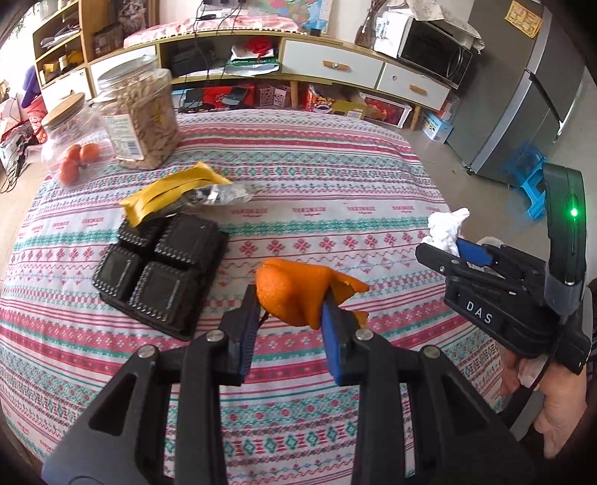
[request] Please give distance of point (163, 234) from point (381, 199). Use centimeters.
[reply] 27.2 cm.
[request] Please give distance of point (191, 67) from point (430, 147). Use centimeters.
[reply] 133.2 cm.
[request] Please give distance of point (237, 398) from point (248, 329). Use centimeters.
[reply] 12.3 cm.
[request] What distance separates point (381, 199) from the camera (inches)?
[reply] 11.8 in.
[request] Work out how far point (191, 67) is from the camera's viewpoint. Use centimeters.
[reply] 73.5 cm.
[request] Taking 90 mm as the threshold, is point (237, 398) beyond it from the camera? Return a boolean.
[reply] True
